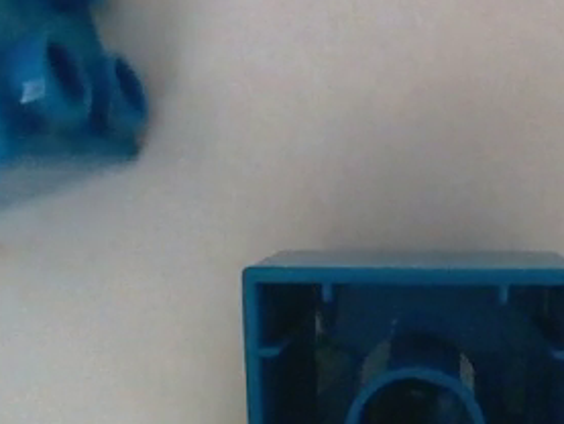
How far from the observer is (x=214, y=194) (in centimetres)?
10.6

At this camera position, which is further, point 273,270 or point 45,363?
point 45,363

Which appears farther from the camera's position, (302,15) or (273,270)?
(302,15)

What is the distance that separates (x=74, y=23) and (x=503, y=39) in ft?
0.172

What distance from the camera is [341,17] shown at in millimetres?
101

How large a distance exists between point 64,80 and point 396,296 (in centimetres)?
4.1

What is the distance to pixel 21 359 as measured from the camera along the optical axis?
0.113 m

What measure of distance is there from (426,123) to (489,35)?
14mm

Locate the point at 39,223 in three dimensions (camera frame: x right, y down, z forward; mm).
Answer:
(-31, 1, 111)

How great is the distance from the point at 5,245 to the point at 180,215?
0.024 metres

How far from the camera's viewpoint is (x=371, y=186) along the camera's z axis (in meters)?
0.102

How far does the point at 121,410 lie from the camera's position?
11.1cm

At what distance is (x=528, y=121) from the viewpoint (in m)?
0.097

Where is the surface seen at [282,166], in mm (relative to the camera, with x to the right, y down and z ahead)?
(0, -6, 104)

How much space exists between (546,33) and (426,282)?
4.2cm

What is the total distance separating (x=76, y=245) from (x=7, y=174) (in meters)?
0.027

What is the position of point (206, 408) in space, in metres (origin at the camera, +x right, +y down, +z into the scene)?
(-0.010, 0.026, 0.108)

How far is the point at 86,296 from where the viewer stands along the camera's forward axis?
0.111m

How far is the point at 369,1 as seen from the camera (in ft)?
0.330

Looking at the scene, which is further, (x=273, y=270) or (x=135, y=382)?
(x=135, y=382)

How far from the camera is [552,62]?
9.6 centimetres
